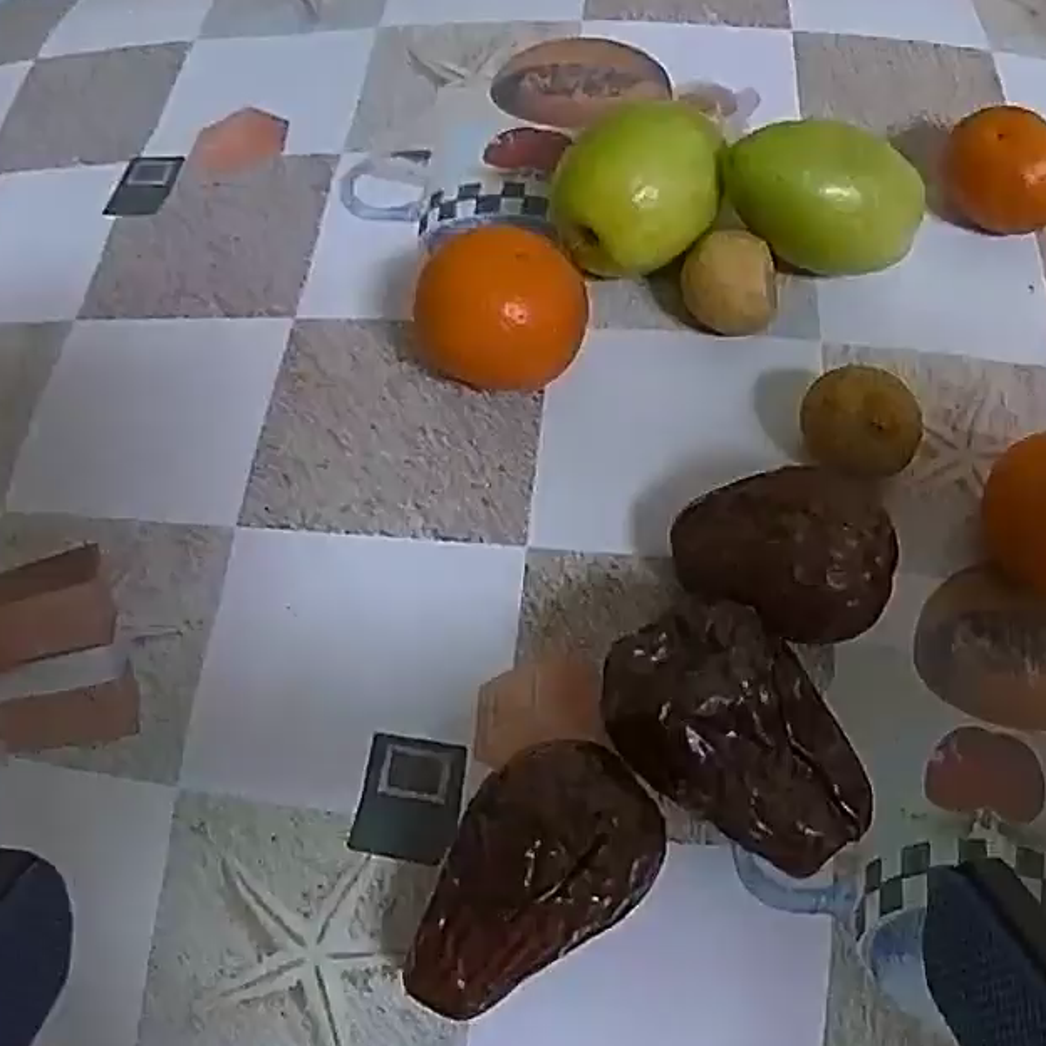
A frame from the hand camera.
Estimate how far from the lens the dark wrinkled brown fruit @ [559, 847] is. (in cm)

~16.5 cm.

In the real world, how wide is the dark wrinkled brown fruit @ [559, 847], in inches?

~1.2 in.

